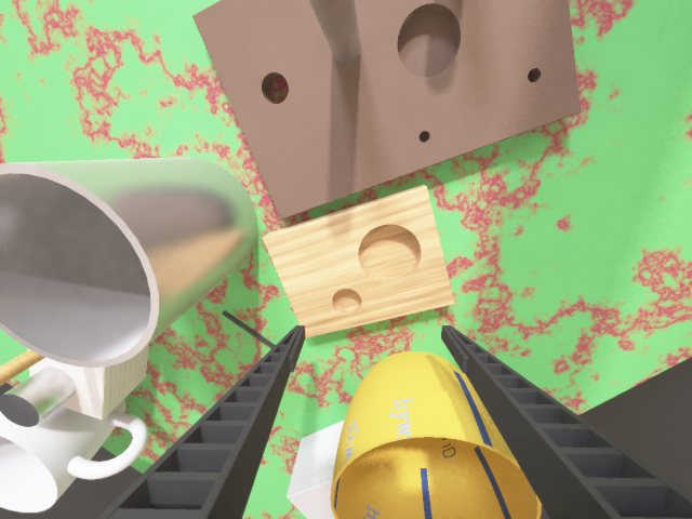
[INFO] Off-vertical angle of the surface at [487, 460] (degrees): 10
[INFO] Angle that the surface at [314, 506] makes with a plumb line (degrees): 90
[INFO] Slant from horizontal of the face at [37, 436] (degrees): 88
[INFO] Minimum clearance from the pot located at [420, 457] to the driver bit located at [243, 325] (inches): 2
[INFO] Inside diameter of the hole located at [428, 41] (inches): 1
